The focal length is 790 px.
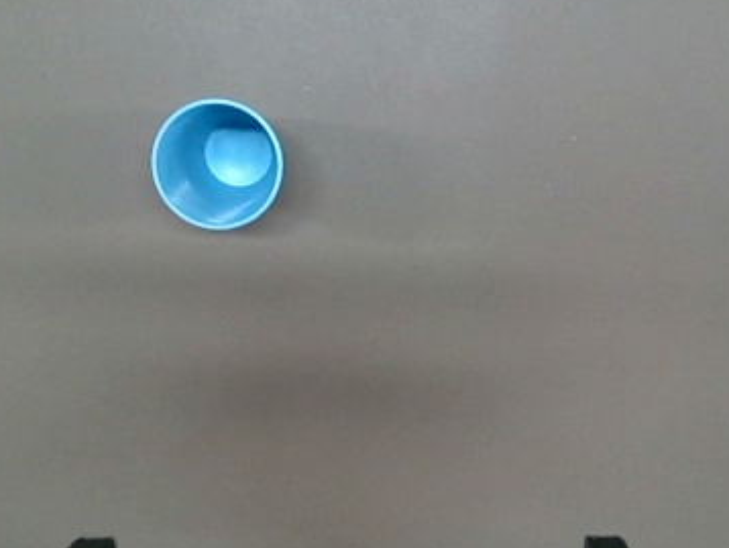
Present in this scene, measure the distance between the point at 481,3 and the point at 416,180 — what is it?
0.135m

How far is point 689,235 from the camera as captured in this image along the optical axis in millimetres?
602

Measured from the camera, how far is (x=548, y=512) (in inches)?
25.86

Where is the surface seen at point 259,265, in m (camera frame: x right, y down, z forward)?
(-0.078, -0.007, 0.599)

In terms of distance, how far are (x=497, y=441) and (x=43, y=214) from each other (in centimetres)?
39.0

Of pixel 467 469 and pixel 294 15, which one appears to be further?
pixel 467 469

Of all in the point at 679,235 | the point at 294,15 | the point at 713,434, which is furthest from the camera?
the point at 713,434

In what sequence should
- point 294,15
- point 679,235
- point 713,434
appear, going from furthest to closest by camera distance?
1. point 713,434
2. point 679,235
3. point 294,15

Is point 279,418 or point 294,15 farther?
point 279,418

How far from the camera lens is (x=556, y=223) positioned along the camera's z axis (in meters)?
0.597

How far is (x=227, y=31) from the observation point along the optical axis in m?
0.556

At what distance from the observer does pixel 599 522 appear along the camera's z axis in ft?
2.168

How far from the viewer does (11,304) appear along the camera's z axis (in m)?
0.600

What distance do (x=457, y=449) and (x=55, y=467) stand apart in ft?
1.041

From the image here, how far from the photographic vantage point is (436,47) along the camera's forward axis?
0.563 m

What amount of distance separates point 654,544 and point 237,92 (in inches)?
19.94

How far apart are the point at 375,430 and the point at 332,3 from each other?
1.076 feet

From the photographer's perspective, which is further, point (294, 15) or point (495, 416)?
point (495, 416)

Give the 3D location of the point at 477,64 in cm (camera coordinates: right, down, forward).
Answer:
(8.2, -15.3, 56.6)

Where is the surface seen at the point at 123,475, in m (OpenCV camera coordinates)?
(-0.190, 0.159, 0.637)

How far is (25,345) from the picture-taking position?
0.608m

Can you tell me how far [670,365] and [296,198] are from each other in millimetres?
328

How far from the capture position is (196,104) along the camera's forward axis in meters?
0.528
